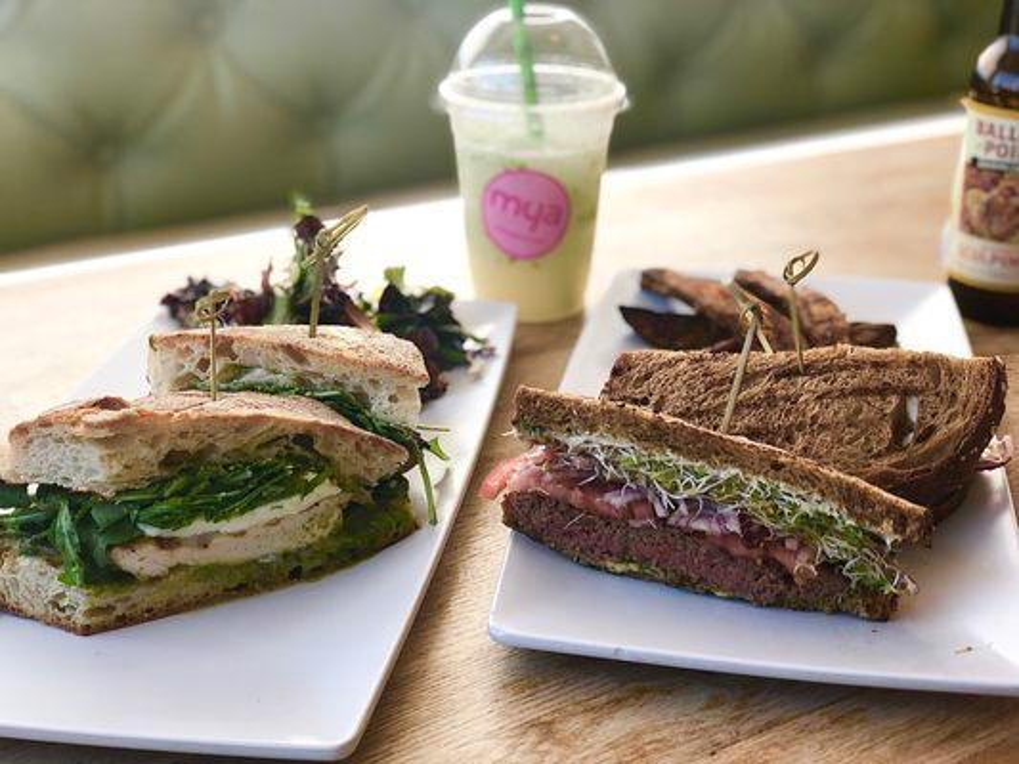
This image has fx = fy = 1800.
### does the dark rye bread slice at pixel (x=715, y=453) sit further than 70 centimeters away from the lens
Reply YES or NO.
NO

### Find the real distance, not the image one, between the dark rye bread slice at pixel (x=715, y=453) and the burger patty at pixel (x=683, y=560). (in cm) A rough figure will do.
About 4 centimeters

### Measure the sandwich half at pixel (x=700, y=510) to the white cheese slice at pixel (x=247, y=516), straight line. (in cm) A rough figure will do.
About 14 centimeters

### Depth to the sandwich half at pixel (x=700, y=510), please. (in cm) A rough figure will do.
About 57 centimeters

### What's the straight distance from the surface at (x=289, y=528) over to the surface at (x=431, y=304), in cm? A rough figure will do.
About 19 centimeters

### What's the camera depth reading for the burger patty, in cm? A rough figure will do.
About 57 centimeters

